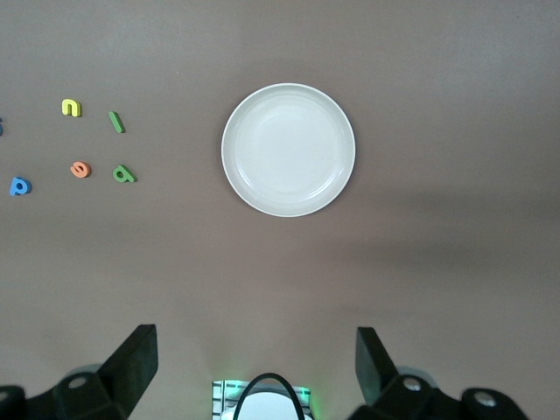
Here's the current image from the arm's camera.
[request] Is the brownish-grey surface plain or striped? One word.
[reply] Plain
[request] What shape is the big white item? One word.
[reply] Round
[request] At what distance from the camera does the beige plate at (288, 148) appear?
[reply] Approx. 0.518m
[request] how far is the beige plate at (288, 148) from the spot at (30, 139) in real life
[reply] Approx. 0.407m
[request] What's the camera's distance to the spot at (112, 188)?
[reply] Approx. 0.550m
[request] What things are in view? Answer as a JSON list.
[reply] ["white plate", "yellow letter", "green letters", "orange letter", "blue letter", "black gripper fingers"]
